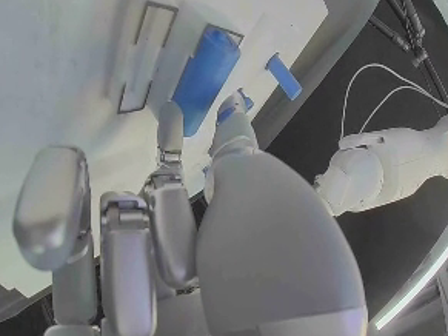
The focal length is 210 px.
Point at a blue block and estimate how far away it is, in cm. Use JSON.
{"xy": [202, 73], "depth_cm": 11.7}
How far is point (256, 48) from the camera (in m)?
0.185
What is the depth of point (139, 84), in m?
0.108
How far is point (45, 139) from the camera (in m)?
0.096
